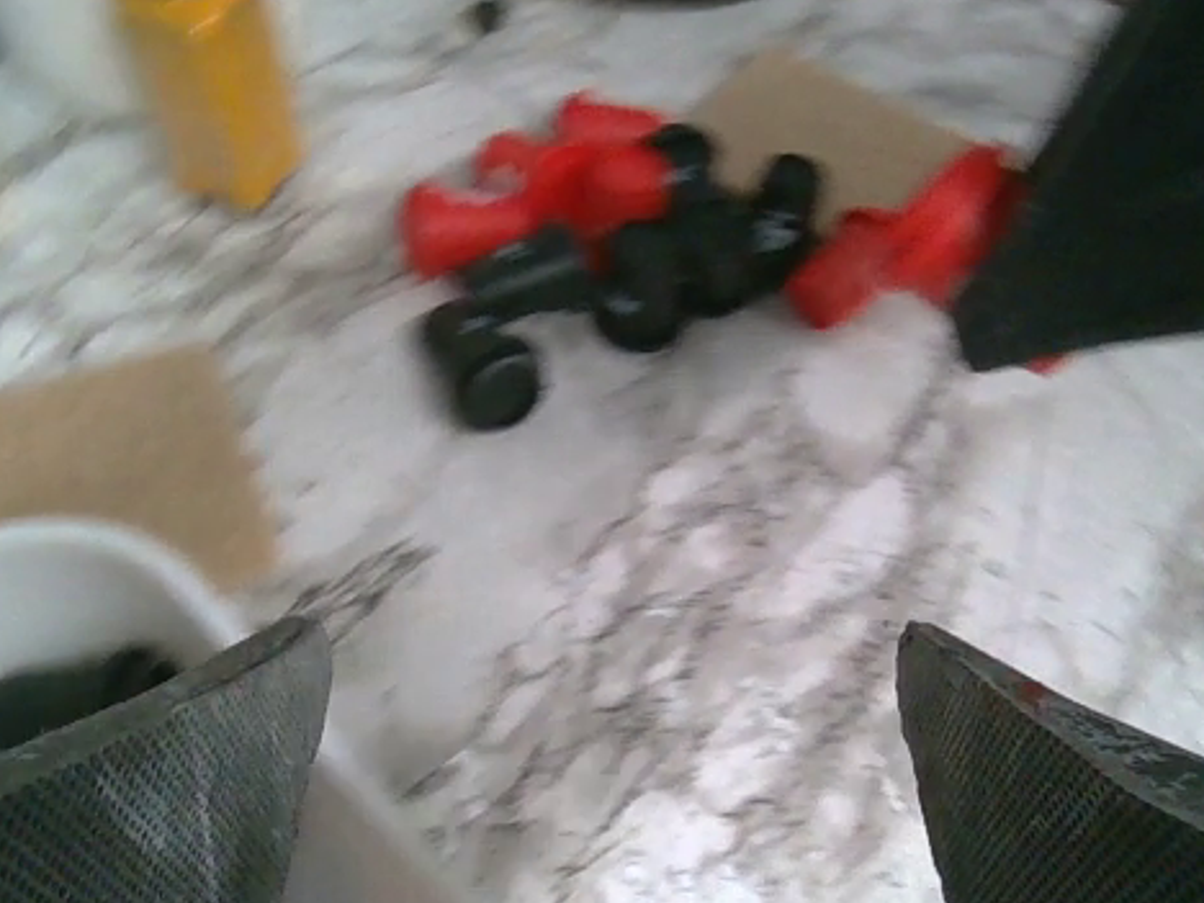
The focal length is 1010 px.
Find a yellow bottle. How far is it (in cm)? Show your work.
Location: (194, 14)
Opposite edges: (138, 68), (274, 30)
Apparent size = √((274 - 138)² + (68 - 30)²) = 141 px
True size ≈ 4.9 cm
Depth = focal length × true size / apparent size = 1010 × 4.9 / 141 = 35.1 cm
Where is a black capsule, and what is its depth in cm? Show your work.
Location: (484, 369)
Opposite edges: (454, 302), (515, 424)
Apparent size = √((515 - 454)² + (424 - 302)²) = 136 px
True size ≈ 4.7 cm
Depth = focal length × true size / apparent size = 1010 × 4.7 / 136 = 34.9 cm
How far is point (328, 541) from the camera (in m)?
0.320
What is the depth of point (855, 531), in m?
0.339
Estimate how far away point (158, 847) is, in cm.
9.7
